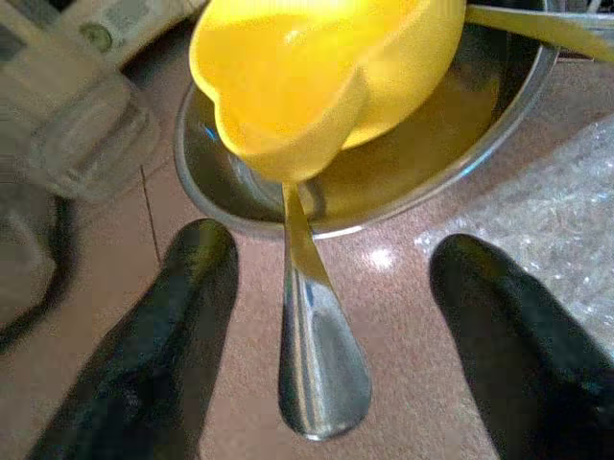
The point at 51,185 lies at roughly 22.6 cm from the camera.
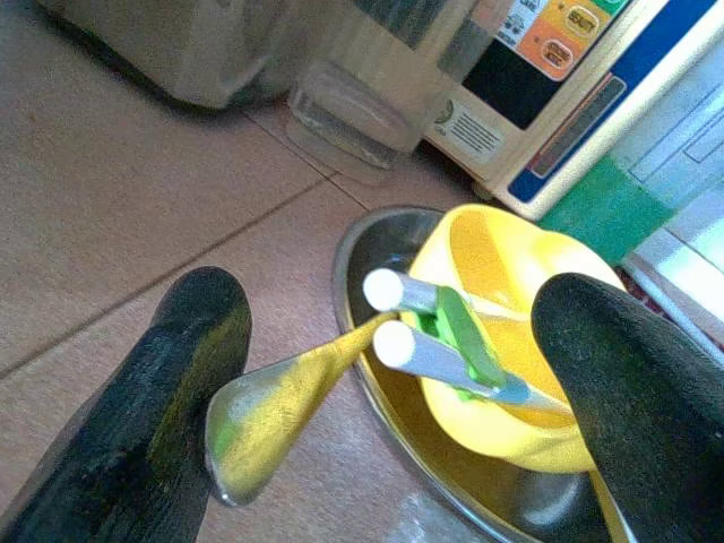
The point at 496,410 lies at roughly 12.1 cm from the camera.
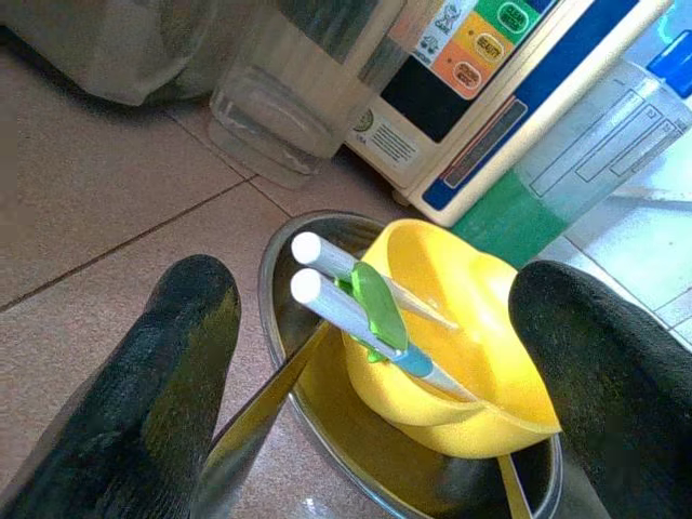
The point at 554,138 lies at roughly 27.2 cm from the camera.
